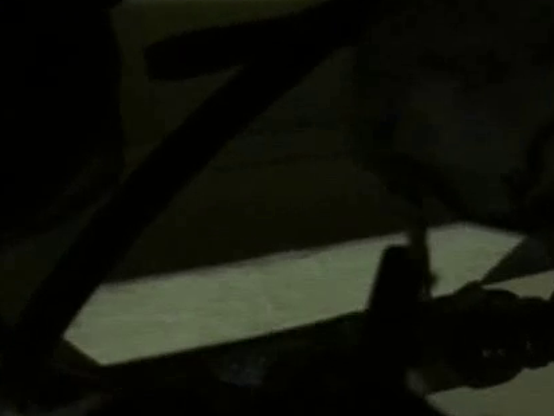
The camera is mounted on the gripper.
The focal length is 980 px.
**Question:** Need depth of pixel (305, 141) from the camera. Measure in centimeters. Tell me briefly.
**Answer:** Pixel (305, 141) sits about 26.4 cm away.

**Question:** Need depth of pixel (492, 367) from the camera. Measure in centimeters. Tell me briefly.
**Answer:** Pixel (492, 367) sits about 26.3 cm away.

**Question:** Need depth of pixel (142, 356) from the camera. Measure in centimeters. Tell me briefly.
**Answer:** Pixel (142, 356) sits about 24.6 cm away.

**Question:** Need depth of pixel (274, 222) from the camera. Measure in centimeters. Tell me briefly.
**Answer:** Pixel (274, 222) sits about 25.9 cm away.

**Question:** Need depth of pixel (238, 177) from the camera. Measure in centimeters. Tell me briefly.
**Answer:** Pixel (238, 177) sits about 25.9 cm away.

